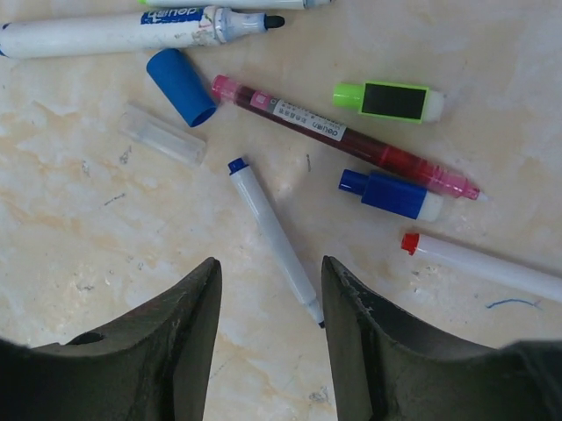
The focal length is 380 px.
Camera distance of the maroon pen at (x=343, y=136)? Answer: 15.1 cm
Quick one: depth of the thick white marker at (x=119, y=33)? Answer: 15.9 cm
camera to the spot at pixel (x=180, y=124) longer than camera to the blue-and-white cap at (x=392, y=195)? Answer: Yes
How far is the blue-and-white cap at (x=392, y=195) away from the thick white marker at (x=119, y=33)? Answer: 13.1 cm
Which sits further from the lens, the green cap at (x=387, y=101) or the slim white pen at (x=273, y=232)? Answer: The slim white pen
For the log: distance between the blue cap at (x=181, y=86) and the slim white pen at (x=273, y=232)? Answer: 7.4 cm
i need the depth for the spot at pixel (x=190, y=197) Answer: 18.3 cm
